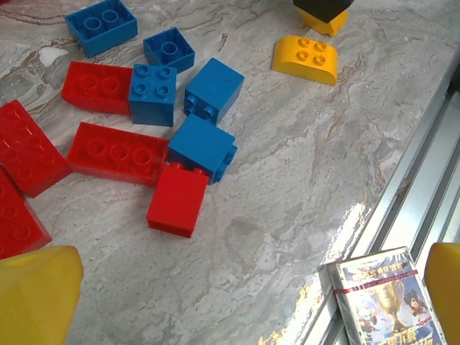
<question>From the camera's view, is it false that the small orange-yellow brick at x=306, y=58 is to the left of the gripper?</question>
<answer>Yes</answer>
<question>For someone standing in front of the camera and facing it, is the small orange-yellow brick at x=306, y=58 to their right or left?</question>
<answer>Left</answer>
